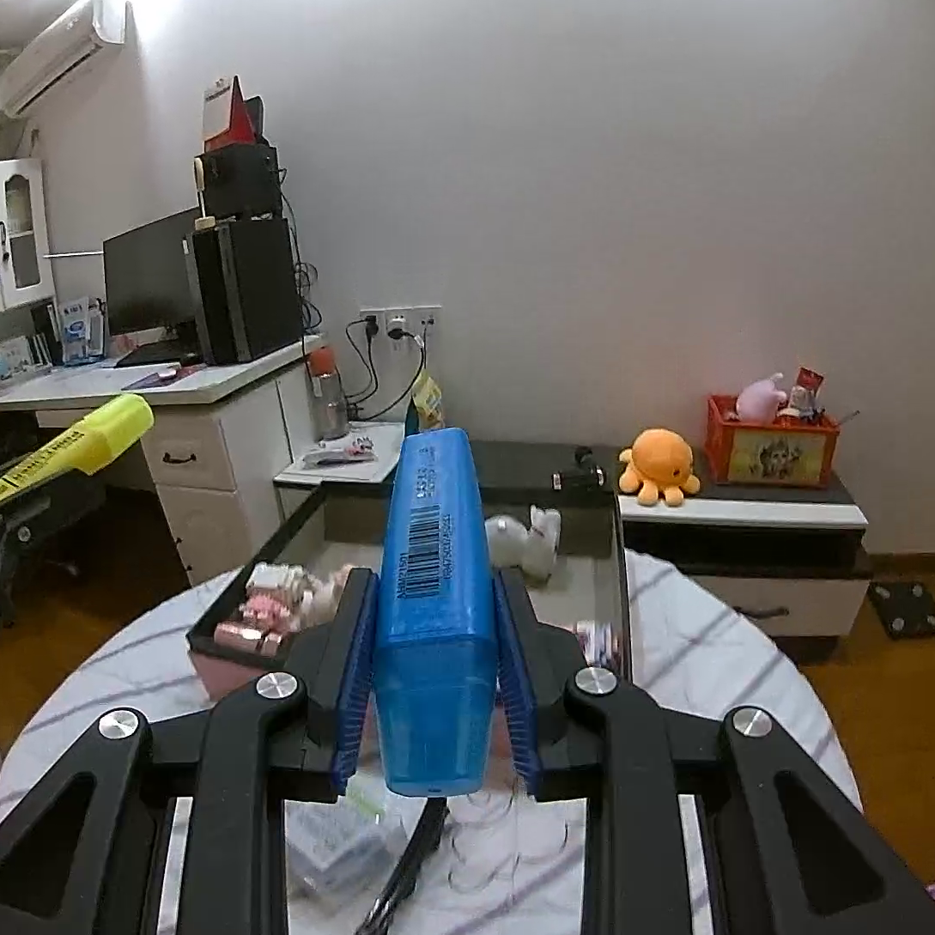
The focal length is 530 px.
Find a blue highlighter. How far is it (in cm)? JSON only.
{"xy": [434, 625], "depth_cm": 9.6}
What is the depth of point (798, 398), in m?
1.10
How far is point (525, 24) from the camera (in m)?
1.02
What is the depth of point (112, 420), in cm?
18.1
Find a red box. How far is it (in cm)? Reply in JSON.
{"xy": [792, 455], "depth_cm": 103.8}
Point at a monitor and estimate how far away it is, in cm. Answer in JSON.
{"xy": [142, 261], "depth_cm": 147.4}
